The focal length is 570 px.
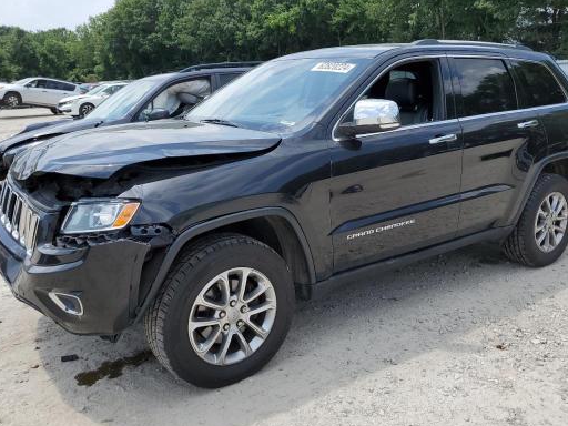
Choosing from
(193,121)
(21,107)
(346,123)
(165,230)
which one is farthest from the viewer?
(21,107)

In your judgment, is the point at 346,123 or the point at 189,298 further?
the point at 346,123

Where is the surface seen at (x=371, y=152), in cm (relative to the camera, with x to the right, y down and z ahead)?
(55, -38, 359)

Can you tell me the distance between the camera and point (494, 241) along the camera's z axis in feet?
15.4

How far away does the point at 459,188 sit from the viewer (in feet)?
13.5

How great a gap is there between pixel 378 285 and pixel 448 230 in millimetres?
789

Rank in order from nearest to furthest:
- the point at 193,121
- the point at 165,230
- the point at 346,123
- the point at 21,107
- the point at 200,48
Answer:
1. the point at 165,230
2. the point at 346,123
3. the point at 193,121
4. the point at 21,107
5. the point at 200,48

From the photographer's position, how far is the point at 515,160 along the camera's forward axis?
14.7 ft

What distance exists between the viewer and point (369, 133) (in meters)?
3.54

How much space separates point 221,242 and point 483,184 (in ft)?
7.36

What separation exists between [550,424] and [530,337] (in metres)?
0.95

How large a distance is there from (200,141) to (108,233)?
2.40ft

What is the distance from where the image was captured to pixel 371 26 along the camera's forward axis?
149ft

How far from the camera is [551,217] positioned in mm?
4879

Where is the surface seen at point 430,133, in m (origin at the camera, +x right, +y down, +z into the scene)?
(1.01, -0.55, 3.92)

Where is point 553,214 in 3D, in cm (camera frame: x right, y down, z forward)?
(233, 1, 488)

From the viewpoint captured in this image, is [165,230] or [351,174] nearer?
[165,230]

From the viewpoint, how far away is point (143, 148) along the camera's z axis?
3018 millimetres

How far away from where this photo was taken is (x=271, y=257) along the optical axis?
3.20m

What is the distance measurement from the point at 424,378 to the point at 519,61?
289 cm

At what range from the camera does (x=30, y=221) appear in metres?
3.10

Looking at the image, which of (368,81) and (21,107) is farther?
(21,107)

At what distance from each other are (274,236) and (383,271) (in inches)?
33.0
